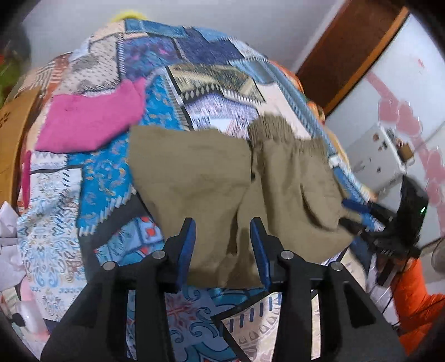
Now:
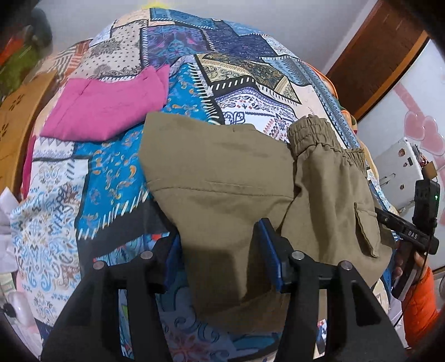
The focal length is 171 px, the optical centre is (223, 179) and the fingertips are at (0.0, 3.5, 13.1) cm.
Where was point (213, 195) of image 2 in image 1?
[187, 186]
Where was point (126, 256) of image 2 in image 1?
[123, 239]
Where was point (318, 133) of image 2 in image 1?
[271, 129]
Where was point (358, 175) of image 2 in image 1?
[309, 161]
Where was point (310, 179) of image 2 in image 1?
[264, 167]
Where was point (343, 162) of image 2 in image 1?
[293, 149]
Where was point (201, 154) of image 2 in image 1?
[174, 154]
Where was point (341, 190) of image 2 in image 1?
[289, 174]
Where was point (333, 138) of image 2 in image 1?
[286, 132]
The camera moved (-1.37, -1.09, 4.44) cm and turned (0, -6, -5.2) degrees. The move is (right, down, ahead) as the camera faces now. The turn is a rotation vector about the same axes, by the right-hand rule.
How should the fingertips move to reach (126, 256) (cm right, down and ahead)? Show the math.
In image 1: (123, 239)
Lens distortion: too large to triangulate
Estimated depth ≈ 11.6 cm
Right of the camera ≈ -8.2 cm
Down from the camera ≈ 6.4 cm
Offset = (right, down, depth) - fingertips = (-8.2, 6.4, 11.6) - (0.0, 3.5, 13.1) = (-8.2, 2.9, -1.5) cm
Between the fingers? no
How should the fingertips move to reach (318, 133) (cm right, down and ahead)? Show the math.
In image 1: (271, 129)
Lens distortion: too large to triangulate
Estimated depth ≈ 16.1 cm
Right of the camera ≈ 10.3 cm
Down from the camera ≈ -5.0 cm
Offset = (right, down, depth) - fingertips = (10.3, -5.0, 16.1) - (0.0, 3.5, 13.1) = (10.3, -8.5, 3.0) cm
Between the fingers? no
